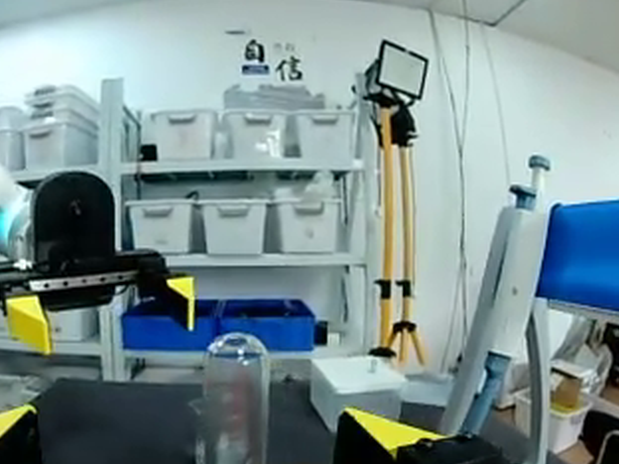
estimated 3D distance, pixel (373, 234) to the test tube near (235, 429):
1.8 meters
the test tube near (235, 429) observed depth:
0.1 meters
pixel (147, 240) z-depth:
1.7 meters
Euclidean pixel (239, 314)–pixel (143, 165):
0.8 meters
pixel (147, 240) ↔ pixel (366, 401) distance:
1.4 meters
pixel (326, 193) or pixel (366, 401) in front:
pixel (366, 401)
